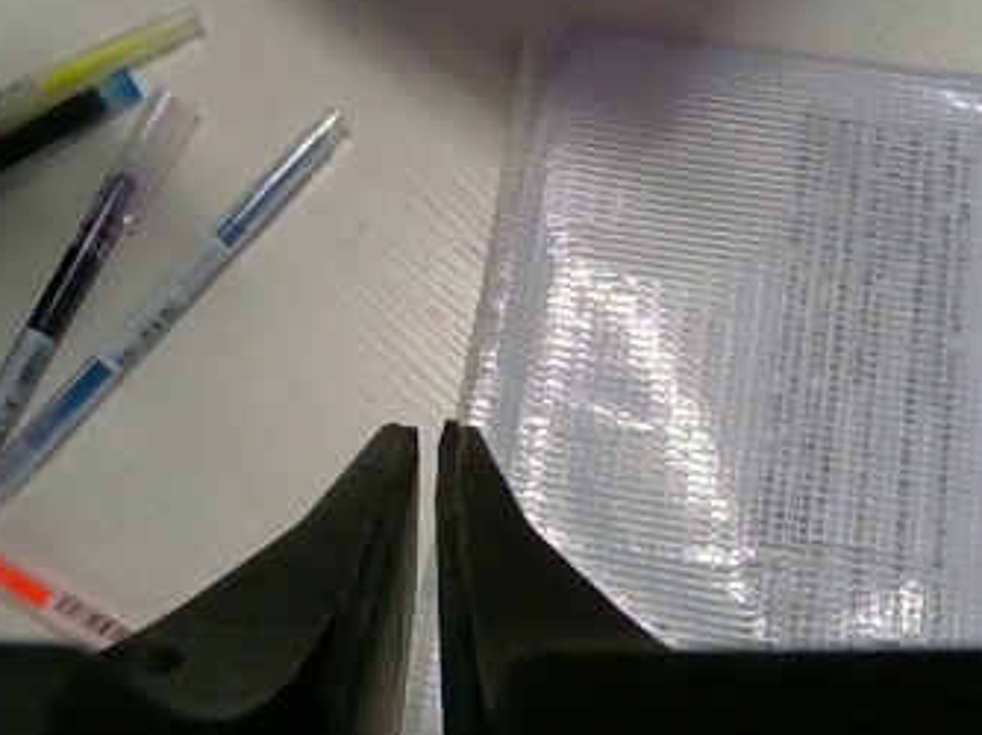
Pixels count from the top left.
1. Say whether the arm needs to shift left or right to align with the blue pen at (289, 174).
Left.
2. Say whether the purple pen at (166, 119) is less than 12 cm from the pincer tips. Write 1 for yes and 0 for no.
0
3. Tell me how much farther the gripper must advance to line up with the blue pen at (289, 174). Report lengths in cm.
17.2 cm.
